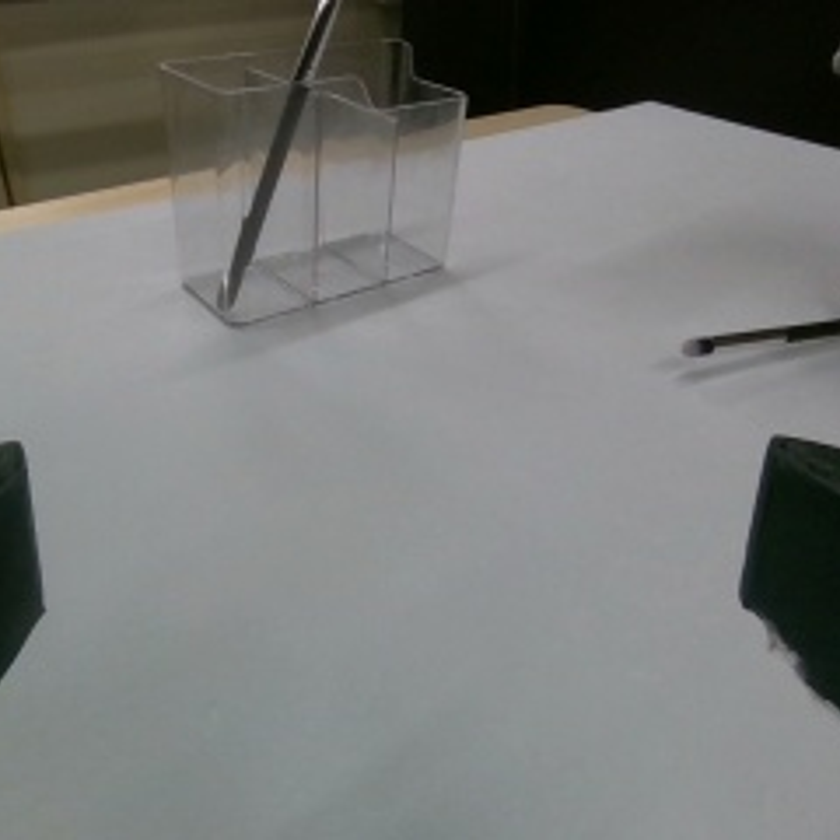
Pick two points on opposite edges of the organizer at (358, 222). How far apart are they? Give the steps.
True span ≈ 13.0 cm
Edges: (176, 195), (455, 168)
Span in the image = √((455 − 176)² + (195 − 168)²) = 280 px
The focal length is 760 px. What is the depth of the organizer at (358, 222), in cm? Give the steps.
Distance = focal length × true span / span in the image = 760 × 13.0 / 280 = 35.3 cm
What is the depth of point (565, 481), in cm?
25.8
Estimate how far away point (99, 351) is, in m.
0.323
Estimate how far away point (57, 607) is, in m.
0.212
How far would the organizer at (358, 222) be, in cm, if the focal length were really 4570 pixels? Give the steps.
Distance = focal length × true span / span in the image = 4570 × 13.0 / 280 = 212.2 cm
